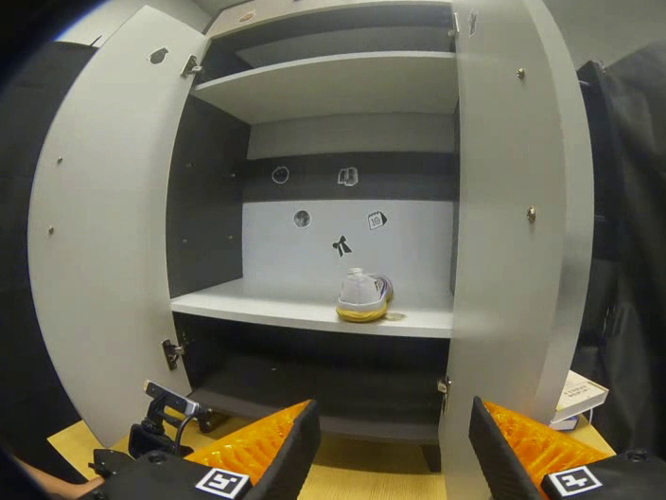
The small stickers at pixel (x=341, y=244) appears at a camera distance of 0.67 m.
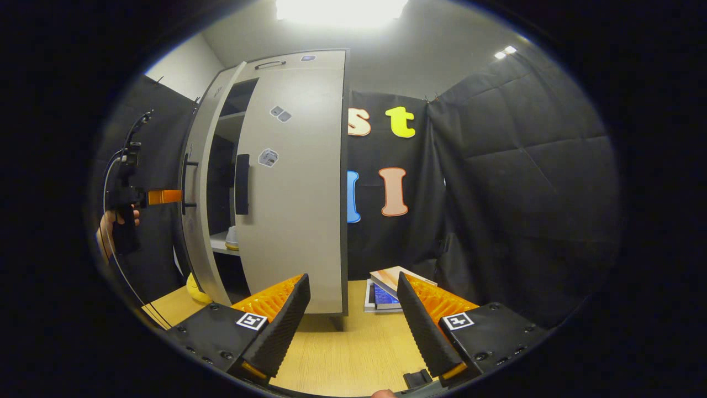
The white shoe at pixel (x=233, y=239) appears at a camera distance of 0.39 m.
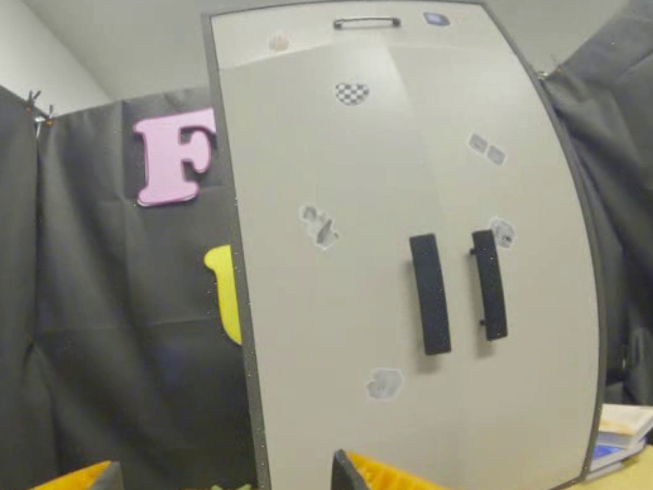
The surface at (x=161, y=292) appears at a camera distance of 1.05 m.
